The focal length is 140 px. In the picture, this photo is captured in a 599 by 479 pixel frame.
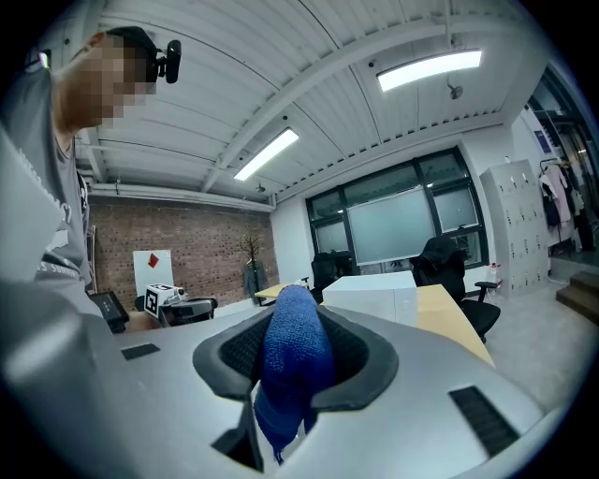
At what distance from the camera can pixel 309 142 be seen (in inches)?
80.71

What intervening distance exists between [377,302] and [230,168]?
9.269 feet

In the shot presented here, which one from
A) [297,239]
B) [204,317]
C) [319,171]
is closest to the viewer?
[204,317]

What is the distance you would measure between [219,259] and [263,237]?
4.474 feet

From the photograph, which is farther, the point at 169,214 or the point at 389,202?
the point at 389,202

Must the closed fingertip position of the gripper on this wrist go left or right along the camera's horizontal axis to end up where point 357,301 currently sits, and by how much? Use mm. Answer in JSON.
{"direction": "right", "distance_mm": 303}

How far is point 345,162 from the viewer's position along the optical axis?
2.634 meters

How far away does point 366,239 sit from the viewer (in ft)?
9.391

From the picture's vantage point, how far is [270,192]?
12.138 ft

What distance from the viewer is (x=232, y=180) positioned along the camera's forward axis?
8.931 feet

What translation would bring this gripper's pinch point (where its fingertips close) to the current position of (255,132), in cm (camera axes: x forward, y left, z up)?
(134.6, 48.4, 133.7)

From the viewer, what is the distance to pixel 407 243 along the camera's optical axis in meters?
2.355

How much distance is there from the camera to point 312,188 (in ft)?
10.698

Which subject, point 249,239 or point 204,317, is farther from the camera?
point 249,239

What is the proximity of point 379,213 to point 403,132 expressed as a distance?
1.635 metres

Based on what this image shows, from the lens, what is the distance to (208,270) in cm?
256.9

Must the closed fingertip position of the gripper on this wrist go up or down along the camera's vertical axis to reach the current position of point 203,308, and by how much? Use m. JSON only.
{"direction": "down", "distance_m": 0.091}

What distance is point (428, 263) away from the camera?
0.992 metres

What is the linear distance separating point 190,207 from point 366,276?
126.86 inches

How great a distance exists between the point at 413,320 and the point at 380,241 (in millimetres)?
2546

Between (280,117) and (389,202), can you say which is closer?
(280,117)

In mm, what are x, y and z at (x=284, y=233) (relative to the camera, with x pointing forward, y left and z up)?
(3839, 341, 127)

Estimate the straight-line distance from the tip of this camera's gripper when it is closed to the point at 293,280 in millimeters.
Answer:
3700

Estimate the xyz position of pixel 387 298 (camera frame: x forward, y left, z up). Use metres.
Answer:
(0.545, -0.406, -0.274)

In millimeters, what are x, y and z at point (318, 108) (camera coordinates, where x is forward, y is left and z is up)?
(1400, -278, 1635)

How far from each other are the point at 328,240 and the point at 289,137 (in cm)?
248.2

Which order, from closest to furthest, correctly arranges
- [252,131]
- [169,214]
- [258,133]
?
[252,131] → [258,133] → [169,214]
